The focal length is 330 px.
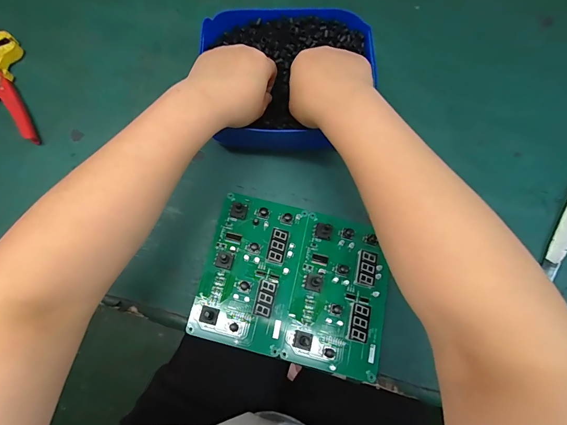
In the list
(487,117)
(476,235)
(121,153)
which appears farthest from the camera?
(487,117)

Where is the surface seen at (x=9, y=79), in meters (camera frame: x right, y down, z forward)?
(-0.362, -0.174, 0.409)

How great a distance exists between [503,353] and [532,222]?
0.300 m

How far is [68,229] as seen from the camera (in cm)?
21.4

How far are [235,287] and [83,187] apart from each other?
19.1cm

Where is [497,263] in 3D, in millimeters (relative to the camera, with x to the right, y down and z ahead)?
(124, 30, 203)

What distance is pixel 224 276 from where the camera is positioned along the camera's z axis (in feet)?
1.187

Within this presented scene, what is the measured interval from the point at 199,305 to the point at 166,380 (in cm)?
20.3

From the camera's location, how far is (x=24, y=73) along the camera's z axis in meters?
0.419

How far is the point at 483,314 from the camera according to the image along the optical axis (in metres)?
0.195

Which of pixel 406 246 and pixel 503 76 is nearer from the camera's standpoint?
pixel 406 246

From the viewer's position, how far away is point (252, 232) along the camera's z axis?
383 mm

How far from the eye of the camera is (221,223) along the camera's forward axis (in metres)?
0.381

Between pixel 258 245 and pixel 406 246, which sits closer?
pixel 406 246

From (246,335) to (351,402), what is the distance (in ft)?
0.639

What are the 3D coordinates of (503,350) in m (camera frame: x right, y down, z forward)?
(0.119, 0.075, 0.190)

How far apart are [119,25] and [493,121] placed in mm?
529

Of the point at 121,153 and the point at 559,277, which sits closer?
the point at 121,153

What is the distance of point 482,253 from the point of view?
20.5 cm

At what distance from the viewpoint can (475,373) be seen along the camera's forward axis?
0.196 m

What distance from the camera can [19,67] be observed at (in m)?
0.419

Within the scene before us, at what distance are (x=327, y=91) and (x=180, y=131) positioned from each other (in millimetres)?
128

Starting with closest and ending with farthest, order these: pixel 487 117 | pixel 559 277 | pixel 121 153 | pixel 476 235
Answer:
pixel 476 235 < pixel 121 153 < pixel 559 277 < pixel 487 117
